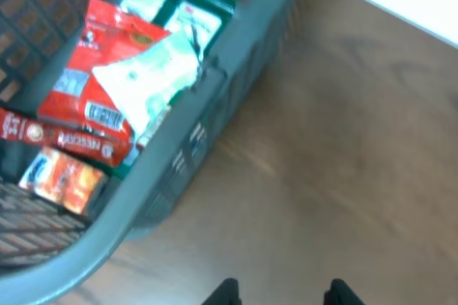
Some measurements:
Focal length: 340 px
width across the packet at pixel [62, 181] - 2.0in
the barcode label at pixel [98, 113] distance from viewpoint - 15.3in
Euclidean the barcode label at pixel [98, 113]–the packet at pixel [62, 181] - 3.4in
